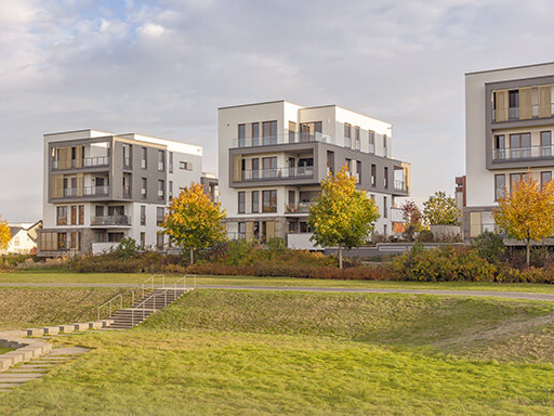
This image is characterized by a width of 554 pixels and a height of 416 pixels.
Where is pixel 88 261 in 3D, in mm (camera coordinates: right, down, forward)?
(-12749, 3616, 45302)

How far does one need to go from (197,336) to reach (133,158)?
158ft

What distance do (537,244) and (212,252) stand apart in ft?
67.5

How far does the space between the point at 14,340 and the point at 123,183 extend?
48.8 meters

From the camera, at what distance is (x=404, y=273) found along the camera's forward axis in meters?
32.6

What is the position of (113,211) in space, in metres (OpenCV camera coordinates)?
(-16.08, 0.37, 65.82)

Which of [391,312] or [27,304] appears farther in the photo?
[27,304]

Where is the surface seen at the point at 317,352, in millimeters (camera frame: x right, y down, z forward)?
(963, 3431, 15956)

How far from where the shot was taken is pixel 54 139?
68.7m

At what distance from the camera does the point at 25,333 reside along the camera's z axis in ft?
62.4

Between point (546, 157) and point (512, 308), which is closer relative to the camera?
point (512, 308)

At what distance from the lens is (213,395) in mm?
11286

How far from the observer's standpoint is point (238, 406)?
34.5ft

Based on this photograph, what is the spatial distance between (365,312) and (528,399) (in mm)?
11134

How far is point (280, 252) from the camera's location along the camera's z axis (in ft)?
136

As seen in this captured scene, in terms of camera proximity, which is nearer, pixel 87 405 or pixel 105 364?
pixel 87 405

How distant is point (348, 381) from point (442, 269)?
20.1 m

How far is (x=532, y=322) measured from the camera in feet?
58.5

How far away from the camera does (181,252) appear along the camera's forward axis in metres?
45.2

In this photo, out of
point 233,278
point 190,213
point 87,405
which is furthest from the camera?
point 190,213

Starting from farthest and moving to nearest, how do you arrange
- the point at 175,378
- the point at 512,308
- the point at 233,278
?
the point at 233,278 > the point at 512,308 > the point at 175,378

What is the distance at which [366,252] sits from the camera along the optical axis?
1812 inches

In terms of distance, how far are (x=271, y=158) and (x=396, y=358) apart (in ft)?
131
